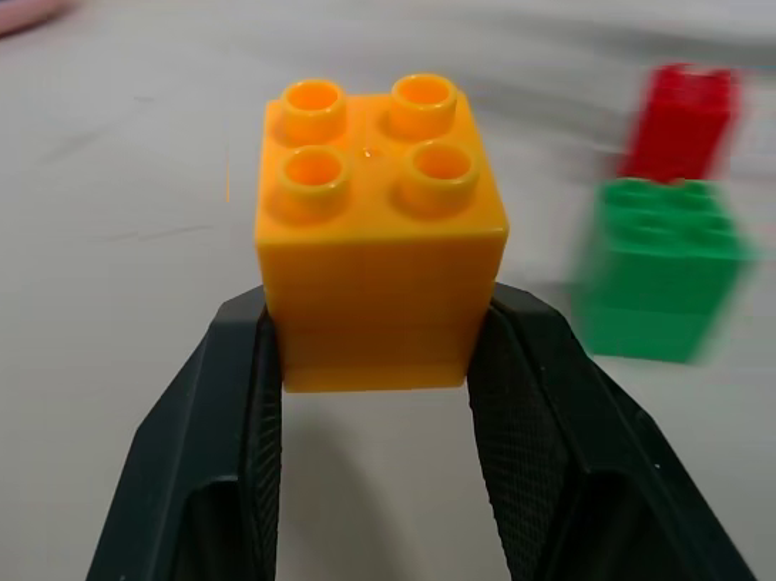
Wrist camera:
Is the green cube at 667,255's center x pixel coordinate greater than the orange-yellow studded plastic cube at 382,227's?
Yes
Towing the orange-yellow studded plastic cube at 382,227 and the green cube at 667,255 away from the lens together, is the green cube at 667,255 the trailing one?
No
Is the sign of range_to(the orange-yellow studded plastic cube at 382,227) minus range_to(the green cube at 667,255) negative or positive?
Negative
If the camera had to face the green cube at 667,255 squarely, which way would it rotate, left or right?
Right
